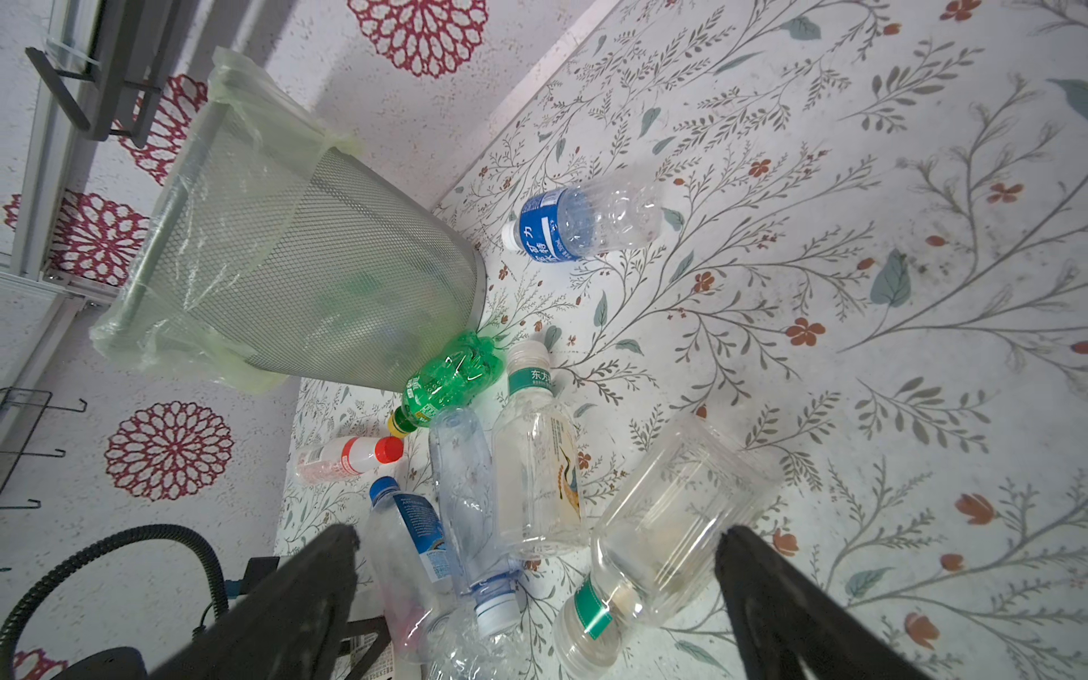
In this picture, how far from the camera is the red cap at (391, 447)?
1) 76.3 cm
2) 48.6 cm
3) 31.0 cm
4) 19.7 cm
2
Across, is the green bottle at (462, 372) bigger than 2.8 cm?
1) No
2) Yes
2
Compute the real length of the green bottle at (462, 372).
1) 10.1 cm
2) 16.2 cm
2
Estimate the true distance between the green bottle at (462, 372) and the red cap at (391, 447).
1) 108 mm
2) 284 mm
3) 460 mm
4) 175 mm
4
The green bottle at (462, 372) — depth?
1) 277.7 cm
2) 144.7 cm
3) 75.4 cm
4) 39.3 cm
4
